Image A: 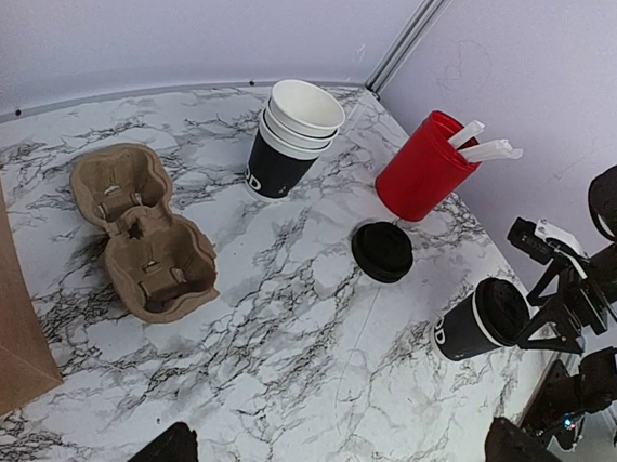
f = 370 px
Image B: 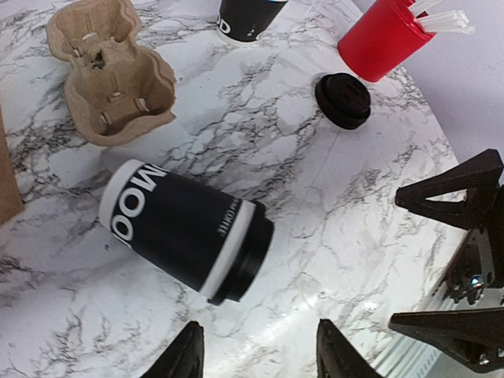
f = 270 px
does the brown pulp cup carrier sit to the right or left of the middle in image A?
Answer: Left.
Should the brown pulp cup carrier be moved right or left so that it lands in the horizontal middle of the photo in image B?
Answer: Right.
